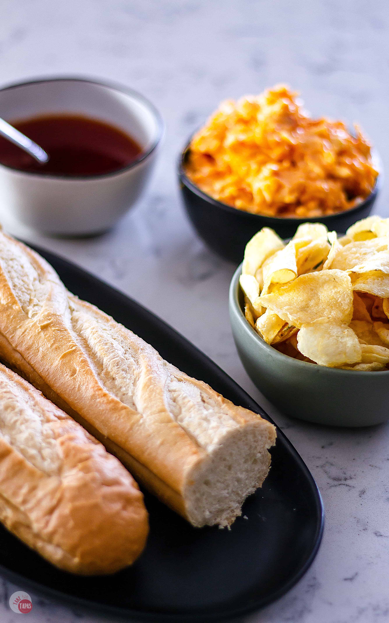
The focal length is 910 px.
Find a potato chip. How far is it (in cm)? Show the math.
Location: (312, 298)
Edge pixels: (262, 305), (351, 293)
Apparent size = √((351 − 262)² + (305 − 293)²) = 90 px
Actual size ≈ 4.6 cm
Distance = focal length × actual size / apparent size = 910 × 4.6 / 90 = 46.5 cm
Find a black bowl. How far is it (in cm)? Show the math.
Location: (245, 223)
Edge pixels: (189, 216), (368, 214)
Apparent size = √((368 − 189)² + (216 − 214)²) = 179 px
Actual size ≈ 11.4 cm
Distance = focal length × actual size / apparent size = 910 × 11.4 / 179 = 58.0 cm
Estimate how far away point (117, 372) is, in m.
0.48
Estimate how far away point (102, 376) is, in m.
0.48
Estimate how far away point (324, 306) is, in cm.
47.0
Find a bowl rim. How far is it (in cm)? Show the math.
Location: (276, 218)
Edge pixels: (181, 181), (375, 195)
Apparent size = √((375 − 181)² + (195 − 181)²) = 195 px
Actual size ≈ 12.3 cm
Distance = focal length × actual size / apparent size = 910 × 12.3 / 195 = 57.4 cm
